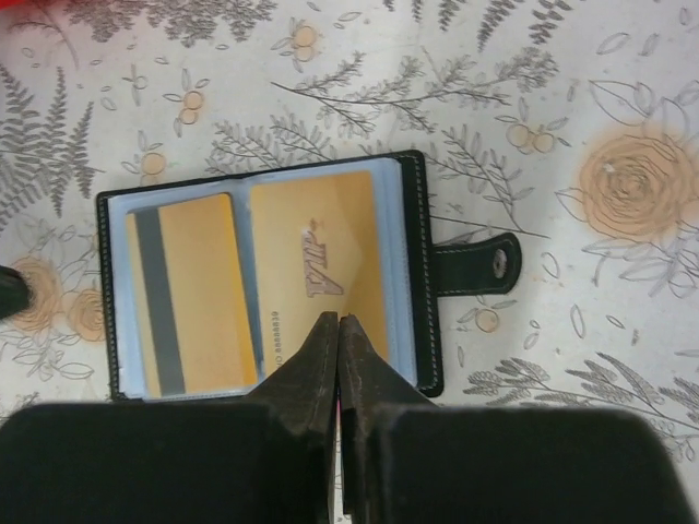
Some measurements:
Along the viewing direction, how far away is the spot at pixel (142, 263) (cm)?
~21.5 cm
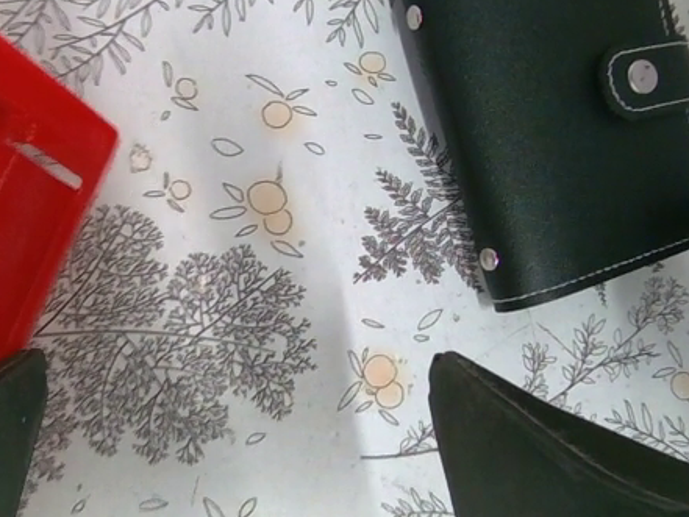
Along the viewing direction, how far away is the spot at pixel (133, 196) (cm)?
~17.7 cm
